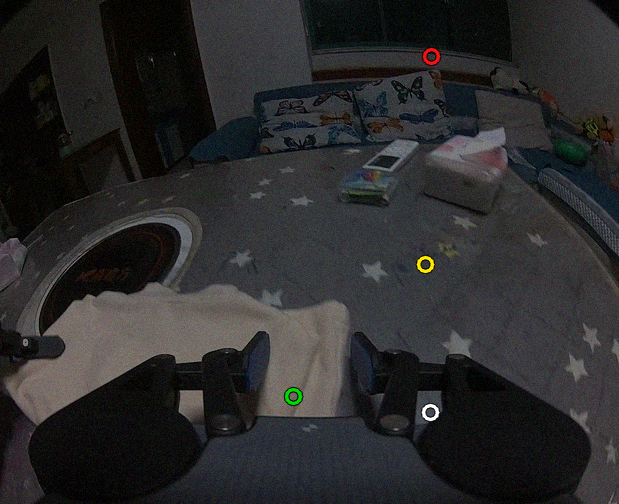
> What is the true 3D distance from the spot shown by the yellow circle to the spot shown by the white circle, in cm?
13.6cm
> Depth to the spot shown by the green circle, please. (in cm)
13.8cm
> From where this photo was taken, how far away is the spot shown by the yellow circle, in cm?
23.5cm
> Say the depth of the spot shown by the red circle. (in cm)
182.0cm
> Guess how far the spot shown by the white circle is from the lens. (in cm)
13.2cm
